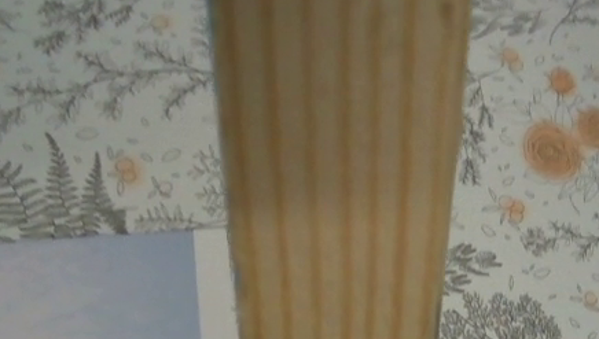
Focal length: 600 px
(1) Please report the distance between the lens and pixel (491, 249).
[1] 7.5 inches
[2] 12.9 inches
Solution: 2
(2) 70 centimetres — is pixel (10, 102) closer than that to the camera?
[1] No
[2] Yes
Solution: 2
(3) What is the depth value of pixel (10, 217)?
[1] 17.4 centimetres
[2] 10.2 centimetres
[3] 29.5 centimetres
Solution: 3
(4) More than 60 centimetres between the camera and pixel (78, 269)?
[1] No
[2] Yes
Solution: 1
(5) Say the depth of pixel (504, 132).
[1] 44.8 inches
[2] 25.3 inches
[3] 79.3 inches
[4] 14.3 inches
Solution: 4
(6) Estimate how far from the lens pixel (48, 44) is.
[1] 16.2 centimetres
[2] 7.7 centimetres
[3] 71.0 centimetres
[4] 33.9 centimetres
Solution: 4
